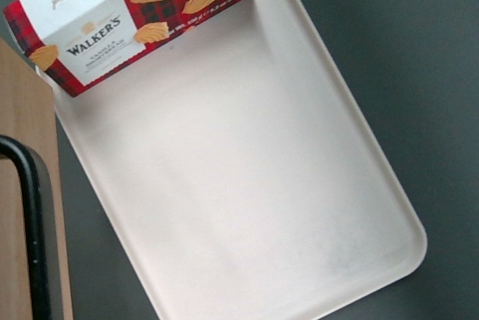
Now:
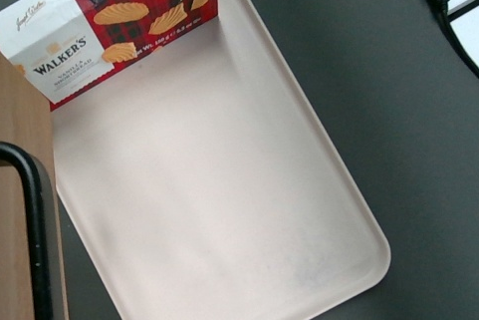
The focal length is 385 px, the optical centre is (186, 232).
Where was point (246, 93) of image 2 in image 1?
[280, 75]
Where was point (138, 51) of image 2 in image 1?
[171, 31]
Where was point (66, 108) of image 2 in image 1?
[95, 90]
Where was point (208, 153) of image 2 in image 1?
[241, 137]
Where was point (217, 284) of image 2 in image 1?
[248, 270]
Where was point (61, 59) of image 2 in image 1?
[94, 39]
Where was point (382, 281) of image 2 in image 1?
[418, 269]
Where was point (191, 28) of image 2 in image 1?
[225, 7]
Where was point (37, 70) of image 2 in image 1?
[70, 50]
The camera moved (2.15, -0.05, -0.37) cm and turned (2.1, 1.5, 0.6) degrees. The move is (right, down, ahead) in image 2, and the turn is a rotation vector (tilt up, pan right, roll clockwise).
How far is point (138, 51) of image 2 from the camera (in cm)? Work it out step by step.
In image 1: (171, 31)
Lens distortion: small
Corrected for the turn = (171, 31) rotated by (-2.1, -1.5, -0.6) degrees = (159, 49)
Disparity in x = 159 - 138 = 21 px
Pixels from centre = 159 - 186 = -27 px
Depth = (focal length × move right - pixels from centre × move ahead) / disparity = (385 × 2.15 - (-27) × (-0.37)) / 21 = (827.75 - 9.99) / 21 = 817.76 / 21 = 38.9 cm
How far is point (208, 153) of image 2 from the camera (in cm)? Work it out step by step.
In image 1: (241, 137)
Lens distortion: small
Corrected for the turn = (241, 137) rotated by (-2.1, -1.5, -0.6) degrees = (229, 152)
Disparity in x = 229 - 208 = 21 px
Pixels from centre = 229 - 186 = 43 px
Depth = (focal length × move right - pixels from centre × move ahead) / disparity = (385 × 2.15 - 43 × (-0.37)) / 21 = (827.75 - (-15.91)) / 21 = 843.66 / 21 = 40.2 cm
